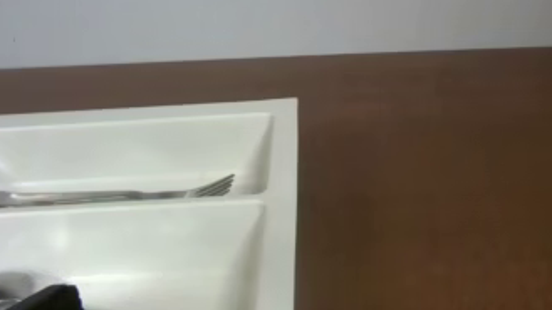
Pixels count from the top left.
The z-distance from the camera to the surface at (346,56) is 61 centimeters.
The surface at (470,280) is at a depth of 32 centimeters.
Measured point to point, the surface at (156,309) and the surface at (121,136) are 14 centimeters apart.
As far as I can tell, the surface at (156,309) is 34 centimeters from the camera.
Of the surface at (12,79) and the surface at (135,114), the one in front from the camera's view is the surface at (135,114).
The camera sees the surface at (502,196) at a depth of 38 centimeters.
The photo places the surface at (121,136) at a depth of 42 centimeters.
